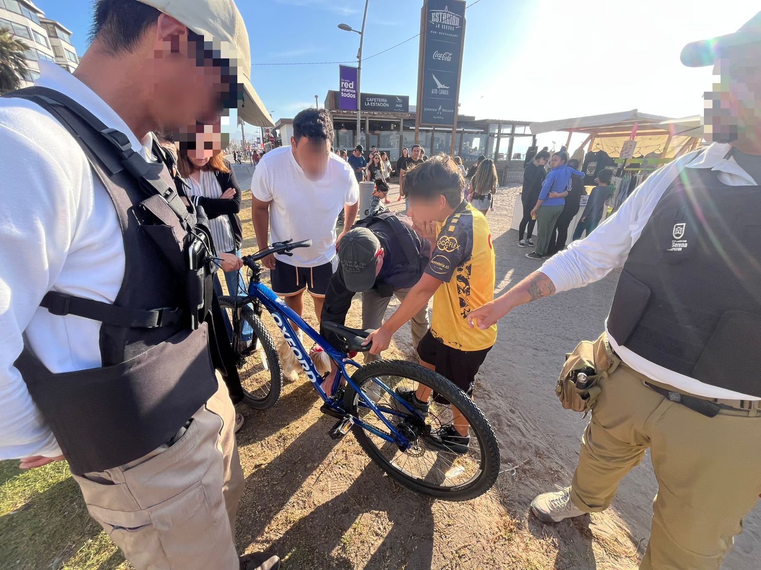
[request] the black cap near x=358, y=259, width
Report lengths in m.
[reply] Around 0.15 m
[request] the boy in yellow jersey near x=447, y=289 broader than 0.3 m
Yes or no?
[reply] Yes
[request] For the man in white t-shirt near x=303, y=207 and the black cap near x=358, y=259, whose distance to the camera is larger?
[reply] The man in white t-shirt
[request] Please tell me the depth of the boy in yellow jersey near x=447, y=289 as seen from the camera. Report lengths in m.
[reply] Around 1.73 m
